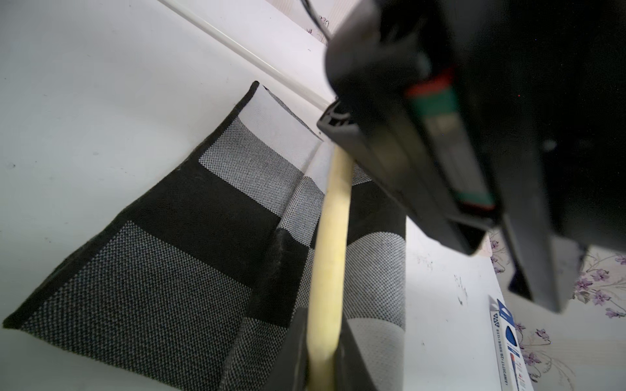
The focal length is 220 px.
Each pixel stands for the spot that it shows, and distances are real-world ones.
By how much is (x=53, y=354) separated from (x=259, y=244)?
0.470 feet

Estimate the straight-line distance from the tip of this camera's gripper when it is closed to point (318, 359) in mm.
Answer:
29

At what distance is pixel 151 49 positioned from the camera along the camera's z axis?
0.26 metres

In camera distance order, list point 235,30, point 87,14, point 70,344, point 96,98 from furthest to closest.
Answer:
point 235,30 → point 87,14 → point 96,98 → point 70,344

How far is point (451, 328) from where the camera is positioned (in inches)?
13.27

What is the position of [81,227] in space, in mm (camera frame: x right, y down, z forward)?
(-177, 23, 166)

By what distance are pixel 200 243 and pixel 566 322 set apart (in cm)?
68.4

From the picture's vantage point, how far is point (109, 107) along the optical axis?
0.21 m

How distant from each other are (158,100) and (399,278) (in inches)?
11.39

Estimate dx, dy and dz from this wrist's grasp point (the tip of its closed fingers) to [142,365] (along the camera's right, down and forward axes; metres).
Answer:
(-0.119, 0.059, 0.055)

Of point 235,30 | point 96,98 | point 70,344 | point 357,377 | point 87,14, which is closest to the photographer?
point 357,377

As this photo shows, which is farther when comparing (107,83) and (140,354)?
(107,83)

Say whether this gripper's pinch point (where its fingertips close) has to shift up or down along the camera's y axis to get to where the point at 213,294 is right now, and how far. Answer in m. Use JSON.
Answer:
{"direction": "down", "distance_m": 0.029}

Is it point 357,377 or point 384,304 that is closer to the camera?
point 357,377

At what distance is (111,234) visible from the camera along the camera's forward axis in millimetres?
168

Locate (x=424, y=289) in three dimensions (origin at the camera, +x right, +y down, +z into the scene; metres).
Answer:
(0.169, 0.138, 0.340)

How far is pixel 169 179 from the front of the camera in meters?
0.20

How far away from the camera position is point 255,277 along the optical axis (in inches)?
8.28

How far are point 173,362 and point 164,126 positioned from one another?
201 millimetres

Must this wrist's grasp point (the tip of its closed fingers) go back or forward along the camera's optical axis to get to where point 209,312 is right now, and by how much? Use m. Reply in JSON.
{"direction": "forward", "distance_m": 0.086}

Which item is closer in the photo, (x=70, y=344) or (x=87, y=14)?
(x=70, y=344)

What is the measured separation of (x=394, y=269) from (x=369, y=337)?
0.06 meters

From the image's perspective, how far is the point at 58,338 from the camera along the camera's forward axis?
13.6cm

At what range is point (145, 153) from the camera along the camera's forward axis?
0.688 feet

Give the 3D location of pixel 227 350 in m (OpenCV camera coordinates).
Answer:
(-0.071, 0.117, 0.177)

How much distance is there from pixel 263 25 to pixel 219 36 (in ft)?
0.40

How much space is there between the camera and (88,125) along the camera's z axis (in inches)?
7.65
